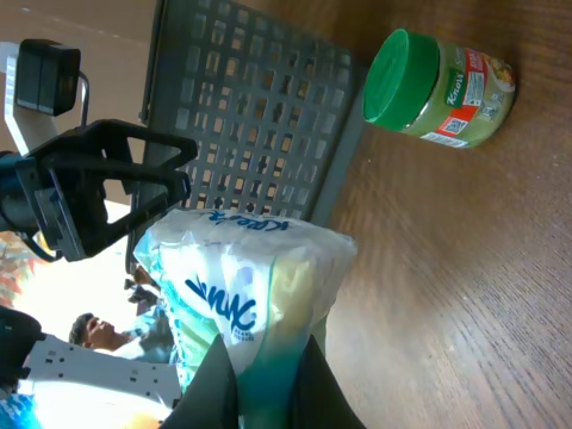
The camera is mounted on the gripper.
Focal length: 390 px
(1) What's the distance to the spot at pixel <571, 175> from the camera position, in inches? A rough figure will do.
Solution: Approx. 9 inches.
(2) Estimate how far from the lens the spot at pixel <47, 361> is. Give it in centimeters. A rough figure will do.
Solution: Approx. 46 centimeters.
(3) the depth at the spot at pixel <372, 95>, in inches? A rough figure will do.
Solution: Approx. 12 inches.
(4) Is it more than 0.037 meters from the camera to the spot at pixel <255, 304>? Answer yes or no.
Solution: Yes.
